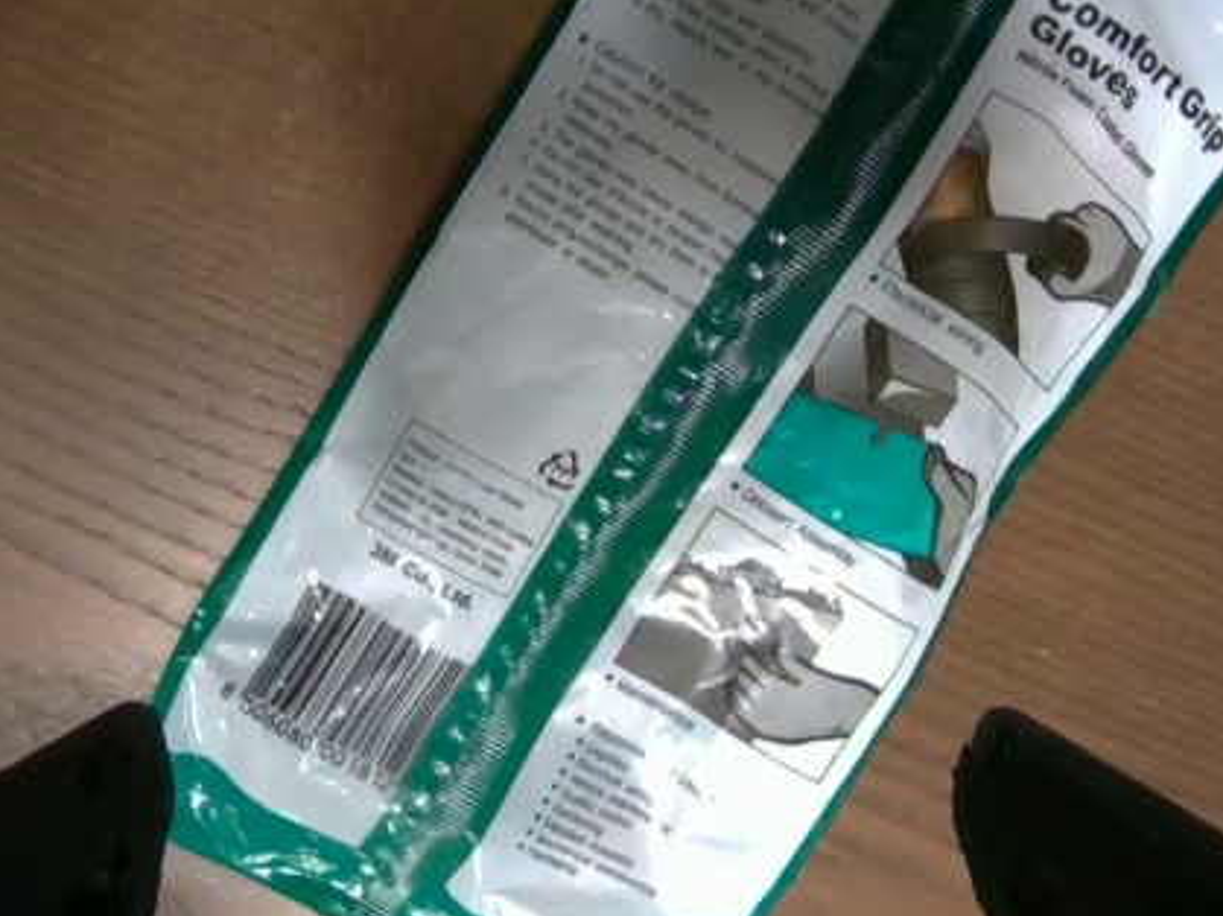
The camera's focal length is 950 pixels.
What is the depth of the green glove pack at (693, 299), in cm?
19.0
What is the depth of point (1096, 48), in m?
0.18
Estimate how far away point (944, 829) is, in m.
0.23
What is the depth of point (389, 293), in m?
0.19
